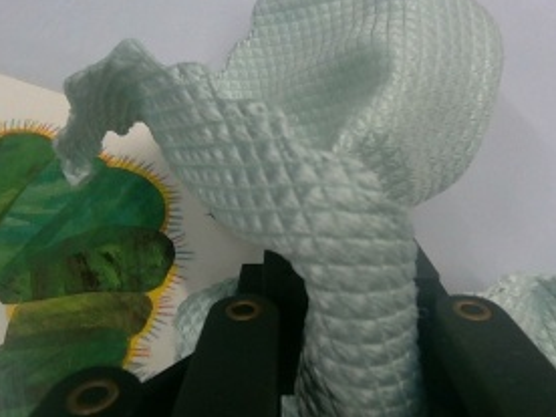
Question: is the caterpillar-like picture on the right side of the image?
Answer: No, it's on the left side.

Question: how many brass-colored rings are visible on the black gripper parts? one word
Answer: Three

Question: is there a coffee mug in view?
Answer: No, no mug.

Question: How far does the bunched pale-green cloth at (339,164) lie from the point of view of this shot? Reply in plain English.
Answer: I'd say 2.7 inches.

